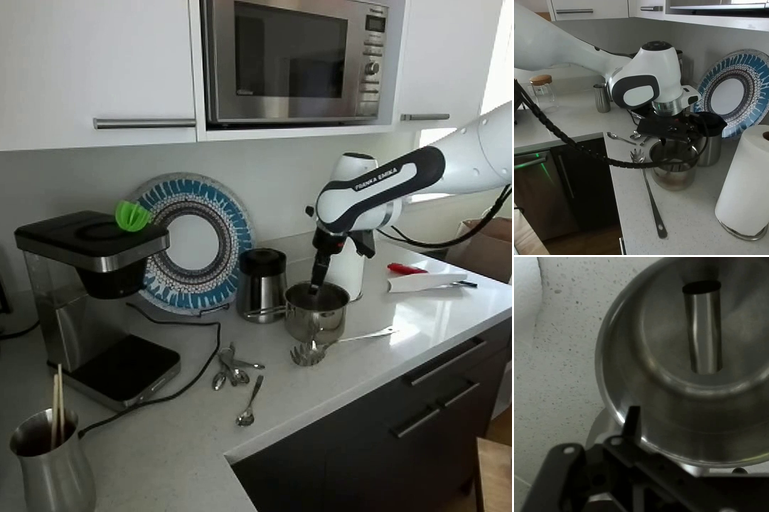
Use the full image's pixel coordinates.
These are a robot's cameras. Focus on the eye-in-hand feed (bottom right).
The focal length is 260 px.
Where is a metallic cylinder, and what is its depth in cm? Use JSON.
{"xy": [704, 335], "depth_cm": 23.4}
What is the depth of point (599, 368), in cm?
17.9
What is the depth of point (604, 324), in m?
0.160
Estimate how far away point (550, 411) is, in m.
0.348
